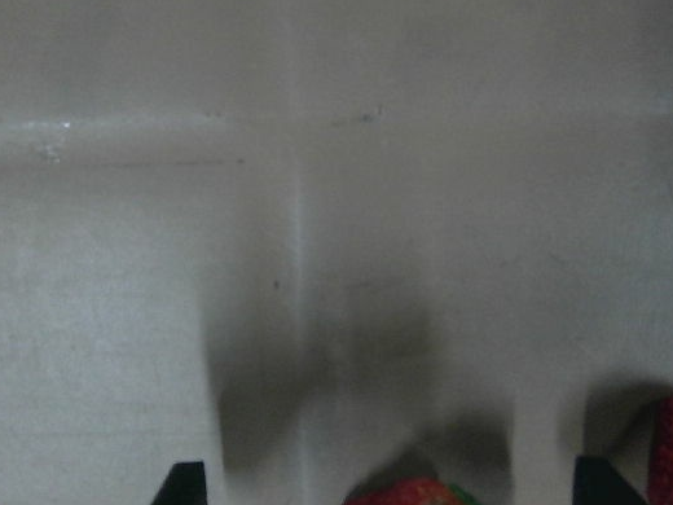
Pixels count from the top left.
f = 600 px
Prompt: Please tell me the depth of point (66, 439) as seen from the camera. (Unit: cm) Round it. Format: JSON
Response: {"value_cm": 15}

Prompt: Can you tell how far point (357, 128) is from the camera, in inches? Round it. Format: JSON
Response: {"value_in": 6}

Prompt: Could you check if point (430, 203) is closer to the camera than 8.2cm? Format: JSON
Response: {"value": false}

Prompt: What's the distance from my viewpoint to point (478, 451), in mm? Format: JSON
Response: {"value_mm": 154}

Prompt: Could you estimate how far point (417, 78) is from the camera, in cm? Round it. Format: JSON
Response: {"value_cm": 14}

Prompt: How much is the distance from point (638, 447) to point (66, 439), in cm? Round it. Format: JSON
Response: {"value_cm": 15}

